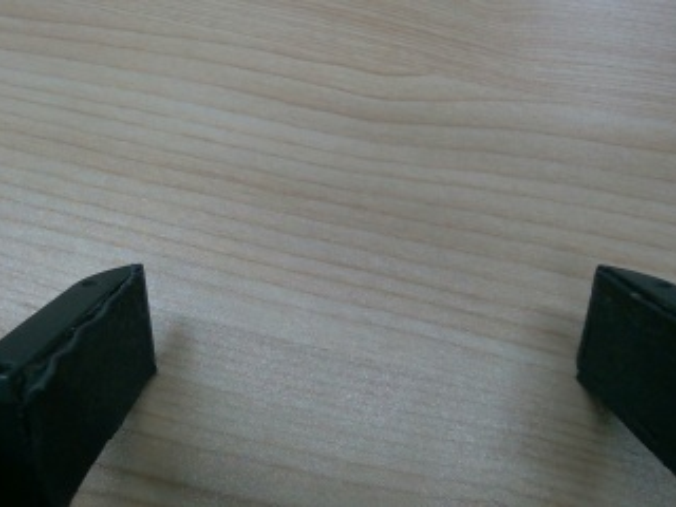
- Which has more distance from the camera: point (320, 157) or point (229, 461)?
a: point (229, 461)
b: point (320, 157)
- b
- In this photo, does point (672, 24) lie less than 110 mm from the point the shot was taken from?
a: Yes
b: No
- b
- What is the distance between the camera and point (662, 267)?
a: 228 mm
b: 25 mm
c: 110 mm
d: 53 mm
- c
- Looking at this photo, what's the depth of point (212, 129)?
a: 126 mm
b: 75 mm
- a
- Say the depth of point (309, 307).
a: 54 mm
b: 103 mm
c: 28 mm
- b
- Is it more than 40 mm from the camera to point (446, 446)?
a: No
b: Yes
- b
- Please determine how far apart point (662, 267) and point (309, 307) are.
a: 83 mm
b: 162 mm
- a
